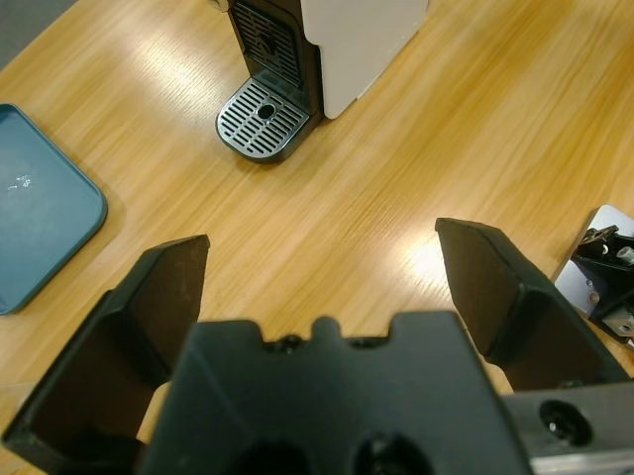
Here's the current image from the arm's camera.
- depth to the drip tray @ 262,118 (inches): 12.1
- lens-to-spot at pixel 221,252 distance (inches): 11.8
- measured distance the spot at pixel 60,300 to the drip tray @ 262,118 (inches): 10.9
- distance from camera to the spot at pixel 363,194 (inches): 12.1
